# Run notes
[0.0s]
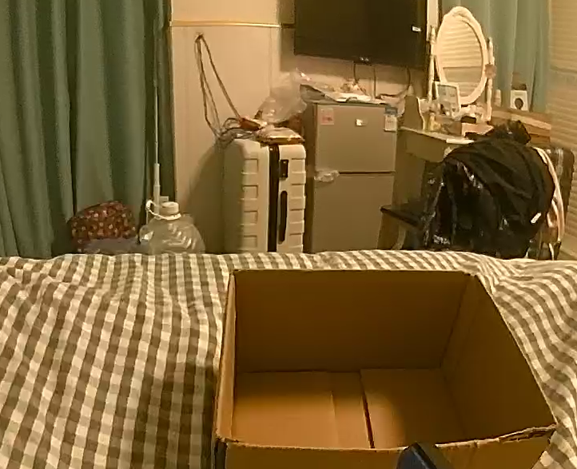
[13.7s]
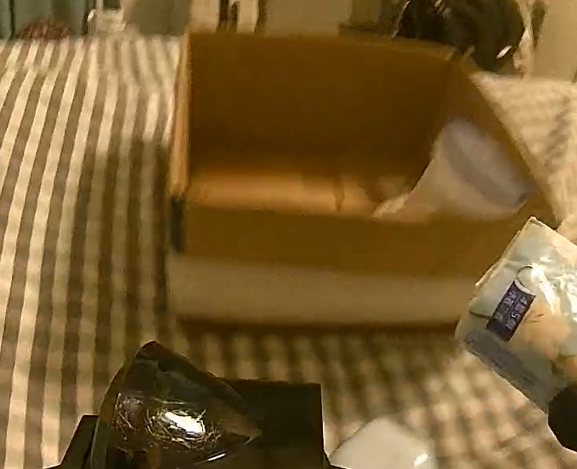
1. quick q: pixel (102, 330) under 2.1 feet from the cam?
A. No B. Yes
B
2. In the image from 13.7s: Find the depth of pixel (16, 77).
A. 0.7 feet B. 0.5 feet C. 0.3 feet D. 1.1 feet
D
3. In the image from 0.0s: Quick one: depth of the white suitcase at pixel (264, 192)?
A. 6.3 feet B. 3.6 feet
A
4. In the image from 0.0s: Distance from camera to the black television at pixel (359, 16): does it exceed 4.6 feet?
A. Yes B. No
A
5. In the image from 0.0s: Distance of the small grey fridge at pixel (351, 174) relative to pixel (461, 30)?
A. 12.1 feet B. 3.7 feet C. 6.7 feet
B
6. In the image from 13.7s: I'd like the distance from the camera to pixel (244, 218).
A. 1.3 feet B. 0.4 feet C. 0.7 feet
C
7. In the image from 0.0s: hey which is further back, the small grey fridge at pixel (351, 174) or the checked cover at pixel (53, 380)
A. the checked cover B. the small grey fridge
B
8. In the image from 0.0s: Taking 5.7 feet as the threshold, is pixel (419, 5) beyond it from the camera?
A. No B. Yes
B
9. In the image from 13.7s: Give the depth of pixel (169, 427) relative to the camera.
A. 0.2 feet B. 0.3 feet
B
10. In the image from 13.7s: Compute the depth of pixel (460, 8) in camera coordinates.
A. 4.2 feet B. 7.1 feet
A
